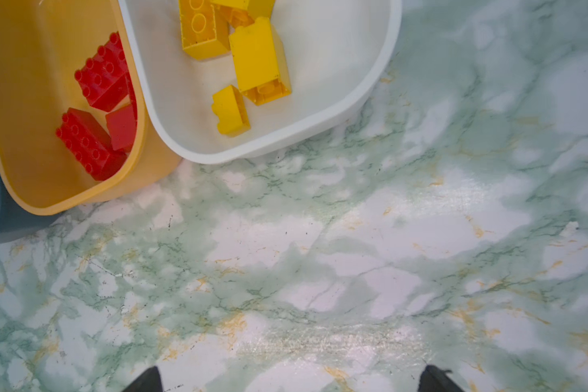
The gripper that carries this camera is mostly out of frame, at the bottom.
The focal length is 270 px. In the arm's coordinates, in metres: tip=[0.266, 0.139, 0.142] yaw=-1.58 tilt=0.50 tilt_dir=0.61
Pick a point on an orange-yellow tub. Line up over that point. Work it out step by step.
Orange-yellow tub: pixel (30, 35)
Going straight down, the gripper lands at: (332, 283)
Offset right in the picture: about -0.304 m
Offset up in the picture: about 0.223 m
Picture right, in the arm's axes = (cos(yaw), sin(yaw)) = (cos(-1.58), sin(-1.58)) = (-0.009, -1.000)
Picture up, in the arm's axes = (-sin(yaw), cos(yaw)) = (1.000, -0.009)
Move = offset right * picture right + offset up * picture up = -0.304 * (-0.009, -1.000) + 0.223 * (1.000, -0.009) = (0.226, 0.302) m
New position = tip + move = (0.266, 0.139) + (0.226, 0.302) = (0.492, 0.441) m
Length of the move = sqrt(0.226^2 + 0.302^2) = 0.377 m
Lined up before moving (within 0.02 m)? 0.377 >= 0.02, so no
